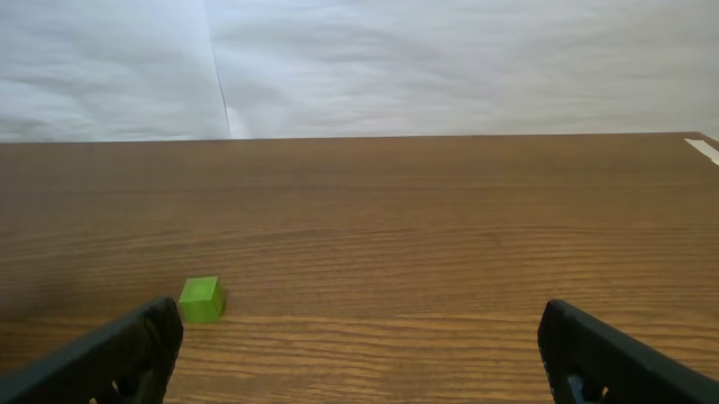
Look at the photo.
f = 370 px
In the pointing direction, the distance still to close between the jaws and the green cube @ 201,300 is 14.8 cm.
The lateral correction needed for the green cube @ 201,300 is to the left.
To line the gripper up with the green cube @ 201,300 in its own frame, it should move 12.8 cm left and 13.2 cm down.
